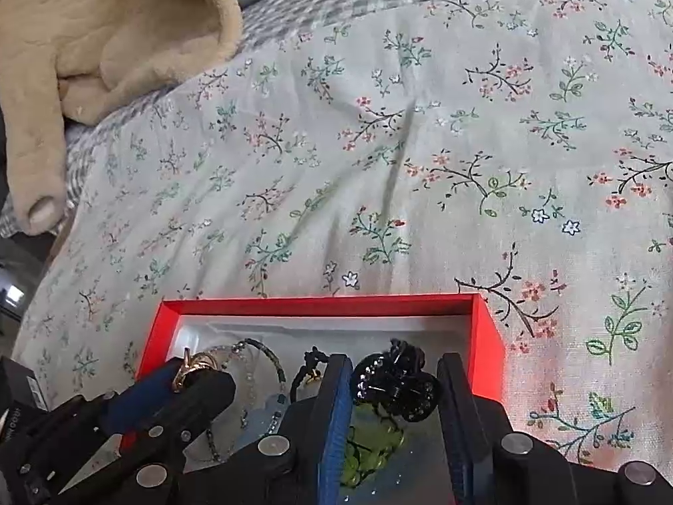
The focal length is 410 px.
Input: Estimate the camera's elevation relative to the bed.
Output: 17.6 cm.
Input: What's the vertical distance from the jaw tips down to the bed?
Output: 5.6 cm.
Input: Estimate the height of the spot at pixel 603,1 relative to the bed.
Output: 2.8 cm.
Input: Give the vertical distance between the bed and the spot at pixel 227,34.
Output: 7.2 cm.
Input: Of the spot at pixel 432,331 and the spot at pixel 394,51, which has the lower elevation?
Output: The spot at pixel 394,51.
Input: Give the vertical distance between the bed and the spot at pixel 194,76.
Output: 5.8 cm.
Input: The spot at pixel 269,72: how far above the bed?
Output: 2.9 cm.
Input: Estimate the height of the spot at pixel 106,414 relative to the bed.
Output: 6.9 cm.
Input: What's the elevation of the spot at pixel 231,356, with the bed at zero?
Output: 2.9 cm.
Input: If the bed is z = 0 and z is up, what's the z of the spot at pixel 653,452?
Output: 0.0 cm.
